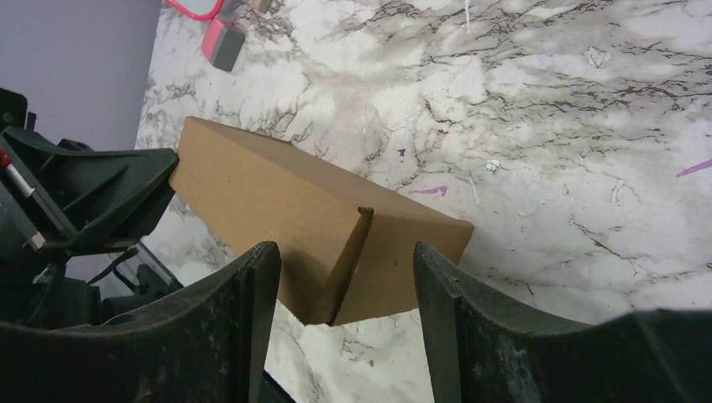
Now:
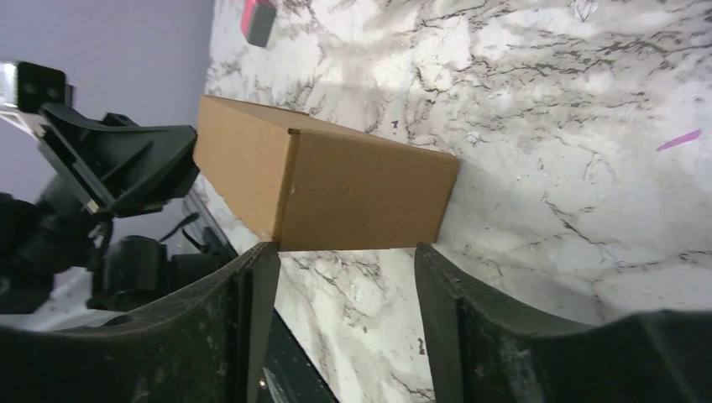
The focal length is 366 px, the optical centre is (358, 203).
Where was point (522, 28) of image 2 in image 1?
[538, 70]
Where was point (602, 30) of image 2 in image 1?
[616, 76]
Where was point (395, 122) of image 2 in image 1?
[402, 150]
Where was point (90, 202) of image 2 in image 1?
[35, 236]
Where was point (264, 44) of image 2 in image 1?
[229, 69]
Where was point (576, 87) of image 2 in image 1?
[596, 123]
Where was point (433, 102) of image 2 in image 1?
[446, 132]
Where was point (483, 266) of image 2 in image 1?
[511, 286]
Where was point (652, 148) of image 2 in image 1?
[672, 174]
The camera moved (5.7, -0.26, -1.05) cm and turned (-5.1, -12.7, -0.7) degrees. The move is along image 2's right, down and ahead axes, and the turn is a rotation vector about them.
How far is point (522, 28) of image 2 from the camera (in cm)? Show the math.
Same point in image 1: (538, 70)
Lens distortion: small
With the camera's turn undone = (538, 70) rotated by (5.1, 12.7, 0.7) degrees = (666, 10)
Shift in x = 666 − 522 = 144 px
Pixels from centre = 666 − 358 = 308 px
Depth = (focal length × move right − pixels from centre × move ahead) / shift = (366 × 5.7 − 308 × (-1.05)) / 144 = (2086.2 − (-323.4)) / 144 = 2409.6 / 144 = 16.7 cm
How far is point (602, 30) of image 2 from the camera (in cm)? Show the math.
Same point in image 1: (616, 76)
Lens distortion: small
With the camera's turn undone = (616, 76) rotated by (5.1, 12.7, 0.7) degrees = (781, 9)
Shift in x = 781 − 602 = 179 px
Pixels from centre = 781 − 358 = 423 px
Depth = (focal length × move right − pixels from centre × move ahead) / shift = (366 × 5.7 − 423 × (-1.05)) / 179 = (2086.2 − (-444.15)) / 179 = 2530.35 / 179 = 14.1 cm
